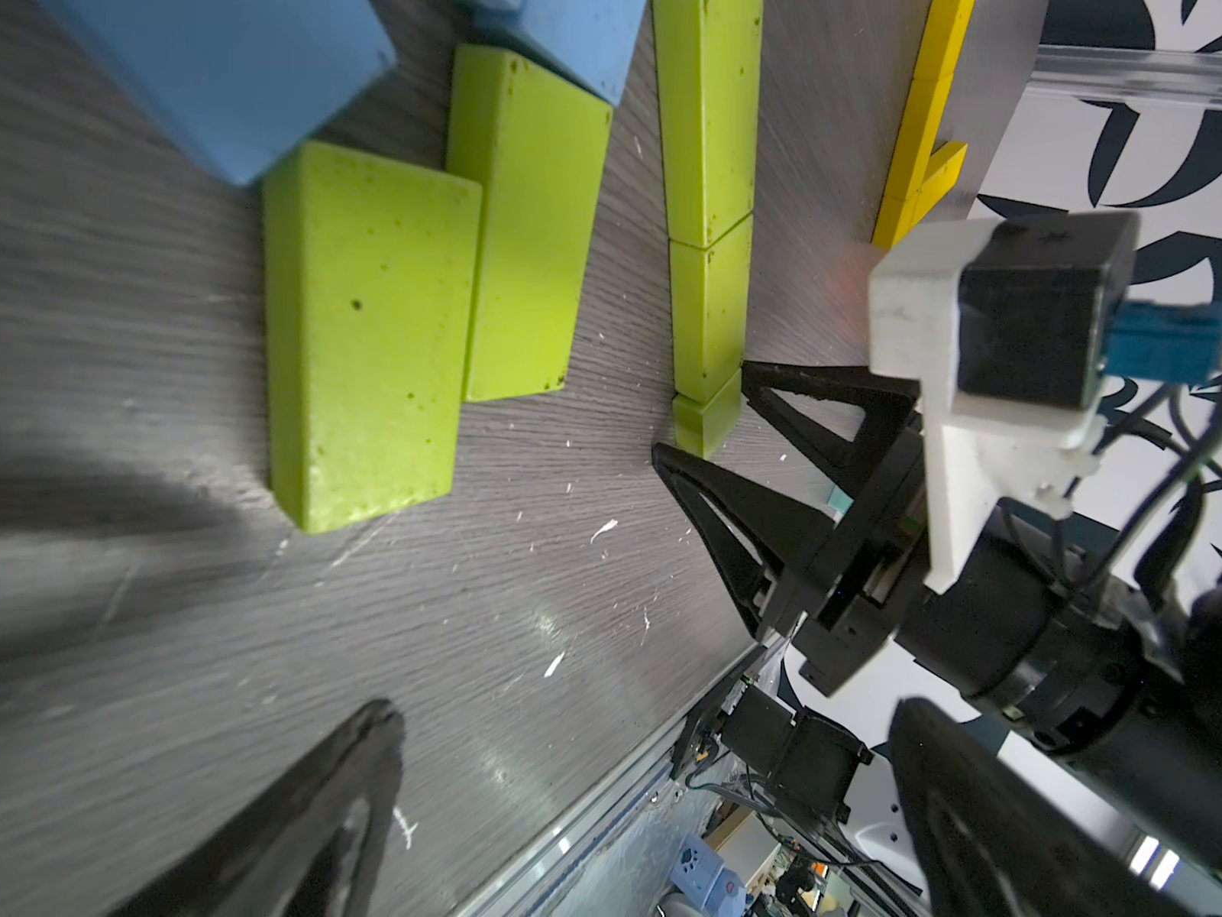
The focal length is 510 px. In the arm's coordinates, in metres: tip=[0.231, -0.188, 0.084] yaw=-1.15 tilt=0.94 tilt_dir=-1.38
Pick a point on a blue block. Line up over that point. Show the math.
Blue block: at (239, 71)
Spot straight below the gripper: (414, 547)
Gap right in the picture ≈ -0.005 m
Gap up in the picture ≈ 0.093 m
Picture right, in the arm's axes = (cos(yaw), sin(yaw)) = (cos(-1.15), sin(-1.15)) = (0.408, -0.913)
Picture up, in the arm's axes = (-sin(yaw), cos(yaw)) = (0.913, 0.408)
Move = gap right * picture right + gap up * picture up = -0.005 * (0.408, -0.913) + 0.093 * (0.913, 0.408) = (0.083, 0.043) m
Target = tip + move = (0.231, -0.188) + (0.083, 0.043) = (0.314, -0.145) m
Length of the move = sqrt(0.083^2 + 0.043^2) = 0.093 m
Lined up already (within 0.02 m)? 0.093 >= 0.02, so no
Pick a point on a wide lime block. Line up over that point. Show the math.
Wide lime block: at (366, 221)
Spot straight below the gripper: (414, 547)
Gap right in the picture ≈ 0.005 m (measured parallel to the ground, though from here the point appears left of the landing spot)
Gap up in the picture ≈ 0.075 m
Picture right, in the arm's axes = (cos(yaw), sin(yaw)) = (cos(-1.15), sin(-1.15)) = (0.408, -0.913)
Picture up, in the arm's axes = (-sin(yaw), cos(yaw)) = (0.913, 0.408)
Move = gap right * picture right + gap up * picture up = 0.005 * (0.408, -0.913) + 0.075 * (0.913, 0.408) = (0.071, 0.026) m
Target = tip + move = (0.231, -0.188) + (0.071, 0.026) = (0.302, -0.162) m
Length of the move = sqrt(0.071^2 + 0.026^2) = 0.076 m
Lined up already (within 0.02 m)? 0.076 >= 0.02, so no
